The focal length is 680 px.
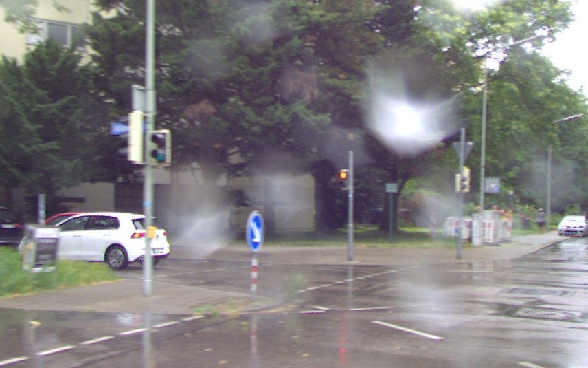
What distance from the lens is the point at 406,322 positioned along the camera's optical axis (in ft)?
31.3

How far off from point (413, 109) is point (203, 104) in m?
12.3

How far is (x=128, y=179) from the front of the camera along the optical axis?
110 ft

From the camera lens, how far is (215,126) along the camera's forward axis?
84.5 ft

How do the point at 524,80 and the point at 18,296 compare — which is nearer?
the point at 18,296

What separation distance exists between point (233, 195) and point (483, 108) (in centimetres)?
1319

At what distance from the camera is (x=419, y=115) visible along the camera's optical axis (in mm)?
29593

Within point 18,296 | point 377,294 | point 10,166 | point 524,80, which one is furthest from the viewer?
point 524,80

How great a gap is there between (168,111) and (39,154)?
6.46m

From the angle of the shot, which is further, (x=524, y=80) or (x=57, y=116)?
(x=524, y=80)

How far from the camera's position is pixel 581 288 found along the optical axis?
44.5 feet

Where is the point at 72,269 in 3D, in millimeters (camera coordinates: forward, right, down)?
(14670, -4860, 1800)

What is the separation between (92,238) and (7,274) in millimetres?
4566

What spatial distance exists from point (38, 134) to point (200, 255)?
37.0ft

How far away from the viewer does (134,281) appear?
14.5 meters

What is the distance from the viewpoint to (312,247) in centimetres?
2564

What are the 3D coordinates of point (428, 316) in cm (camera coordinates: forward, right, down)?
(998, 196, 185)

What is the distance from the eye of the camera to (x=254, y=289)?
11095 millimetres

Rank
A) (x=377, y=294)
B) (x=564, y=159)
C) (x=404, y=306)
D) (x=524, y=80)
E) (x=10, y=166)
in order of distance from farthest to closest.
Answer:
(x=564, y=159), (x=524, y=80), (x=10, y=166), (x=377, y=294), (x=404, y=306)

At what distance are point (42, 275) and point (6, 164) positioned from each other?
54.3ft

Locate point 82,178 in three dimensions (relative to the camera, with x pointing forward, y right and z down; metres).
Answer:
(29.43, -9.24, -0.24)

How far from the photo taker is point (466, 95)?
32971 millimetres
